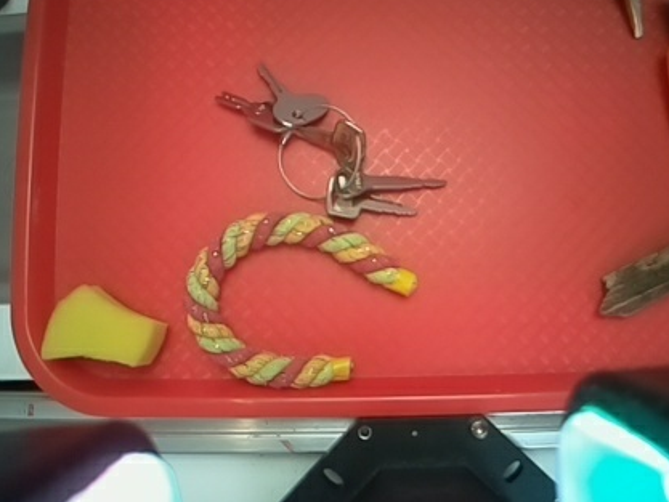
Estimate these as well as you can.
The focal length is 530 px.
Prompt: I'd like the distance from the camera to pixel (x=207, y=72). Give it in mm.
Response: 307

Prompt: From this vantage point, how far off is pixel (x=177, y=113) in mm?
Response: 306

Prompt: Give me the range from the camera to pixel (x=437, y=12). Give it in mm.
Response: 304

